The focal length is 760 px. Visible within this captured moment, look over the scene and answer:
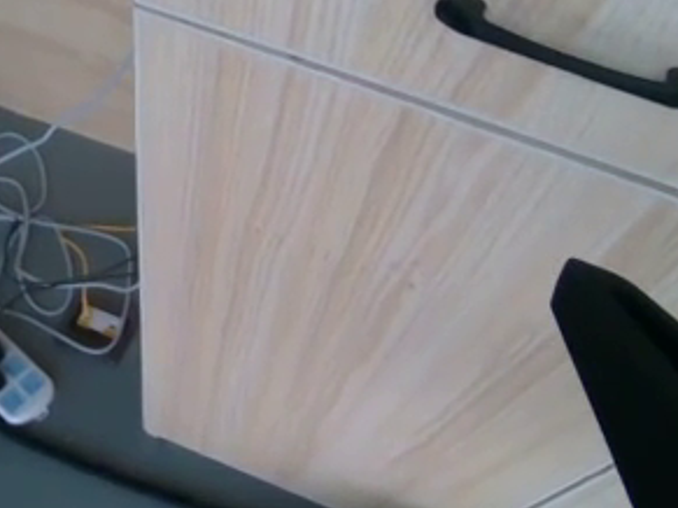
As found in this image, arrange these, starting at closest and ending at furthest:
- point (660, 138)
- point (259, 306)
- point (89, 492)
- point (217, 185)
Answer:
point (660, 138) → point (217, 185) → point (259, 306) → point (89, 492)

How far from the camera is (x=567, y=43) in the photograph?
39.3 centimetres

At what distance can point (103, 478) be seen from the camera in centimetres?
99.5

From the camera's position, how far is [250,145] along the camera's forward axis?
504 millimetres

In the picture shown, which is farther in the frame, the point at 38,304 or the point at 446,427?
the point at 38,304

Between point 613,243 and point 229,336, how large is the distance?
1.172 ft

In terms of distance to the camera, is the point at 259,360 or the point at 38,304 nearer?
the point at 259,360

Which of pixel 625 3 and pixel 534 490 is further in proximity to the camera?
pixel 534 490

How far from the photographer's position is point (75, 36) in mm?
1063

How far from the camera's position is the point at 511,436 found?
0.714 meters

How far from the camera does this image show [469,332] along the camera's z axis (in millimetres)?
604

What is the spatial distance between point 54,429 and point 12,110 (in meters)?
0.550

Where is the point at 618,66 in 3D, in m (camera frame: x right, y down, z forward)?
(0.127, -0.087, 0.396)

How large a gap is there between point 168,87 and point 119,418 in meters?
0.679

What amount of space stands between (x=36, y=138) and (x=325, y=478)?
71.4cm

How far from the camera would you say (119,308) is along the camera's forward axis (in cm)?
110.5

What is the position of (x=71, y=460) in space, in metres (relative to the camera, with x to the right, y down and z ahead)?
(-0.360, 0.278, 0.993)

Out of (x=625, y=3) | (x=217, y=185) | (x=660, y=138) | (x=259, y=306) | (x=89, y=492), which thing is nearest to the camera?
(x=625, y=3)

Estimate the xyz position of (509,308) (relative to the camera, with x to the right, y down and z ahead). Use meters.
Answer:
(0.115, 0.039, 0.568)

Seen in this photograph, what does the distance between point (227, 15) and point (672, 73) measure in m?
0.219

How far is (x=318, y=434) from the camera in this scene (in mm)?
837

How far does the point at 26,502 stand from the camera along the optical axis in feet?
3.149

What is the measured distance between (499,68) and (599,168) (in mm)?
83
